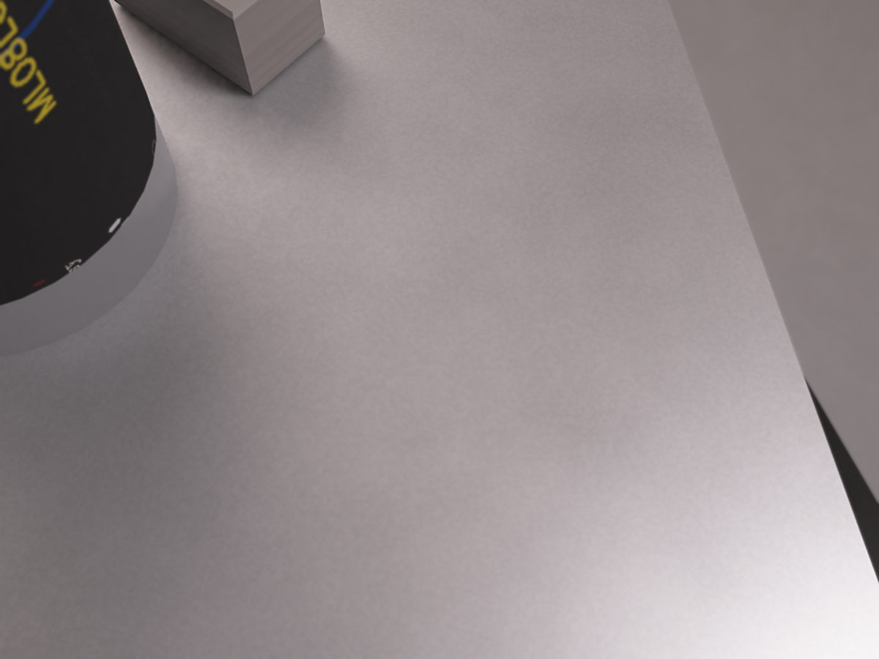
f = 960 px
Query: So how far away from us is the spot at pixel (562, 265) in this picture, in millimeters? A rough figure will do.
Result: approx. 170 millimeters
Query: So how far away from us is the spot at pixel (20, 262) in this picture, in millimeters? A rough figure will do.
Result: approx. 144 millimeters
Query: So how far away from us is the spot at pixel (396, 135) in this picture, in millimeters? A rough figure will do.
Result: approx. 184 millimeters
Query: So how far away from us is the spot at pixel (447, 621) in this picture, in millimeters? A rough figure will do.
Result: approx. 142 millimeters
